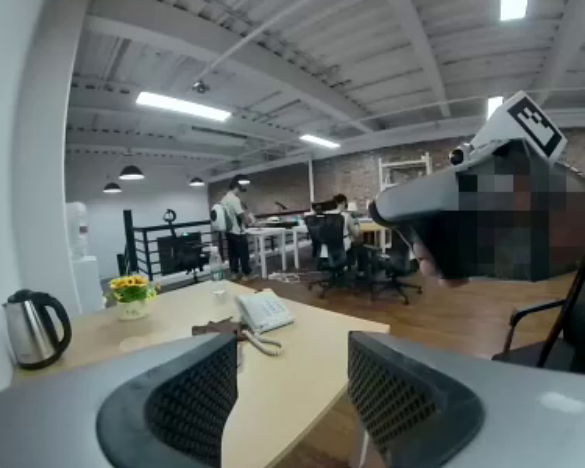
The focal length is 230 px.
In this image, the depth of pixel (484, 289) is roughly 8.3 feet.
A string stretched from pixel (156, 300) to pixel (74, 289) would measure 1.8 feet.
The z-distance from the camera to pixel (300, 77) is 9.0 feet.
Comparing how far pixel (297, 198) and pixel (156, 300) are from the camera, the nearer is pixel (156, 300).
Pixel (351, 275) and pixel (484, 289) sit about 5.9 feet from each other.
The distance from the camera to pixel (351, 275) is 10.8 feet.
